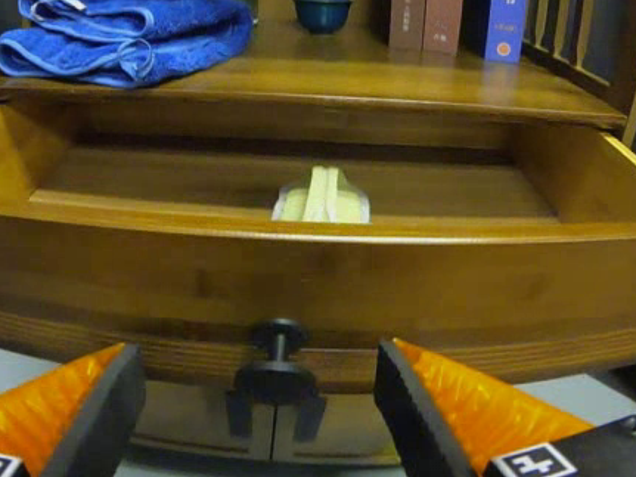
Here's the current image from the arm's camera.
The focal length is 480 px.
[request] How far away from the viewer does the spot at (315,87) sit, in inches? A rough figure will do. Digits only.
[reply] 13
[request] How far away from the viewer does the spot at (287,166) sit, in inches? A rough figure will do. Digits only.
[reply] 18
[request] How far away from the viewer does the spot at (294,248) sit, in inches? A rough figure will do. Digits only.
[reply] 7
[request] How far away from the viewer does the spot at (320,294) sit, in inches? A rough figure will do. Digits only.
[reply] 8
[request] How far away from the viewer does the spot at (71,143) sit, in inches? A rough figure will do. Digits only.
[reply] 18
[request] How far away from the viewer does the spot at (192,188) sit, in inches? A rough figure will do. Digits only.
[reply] 17
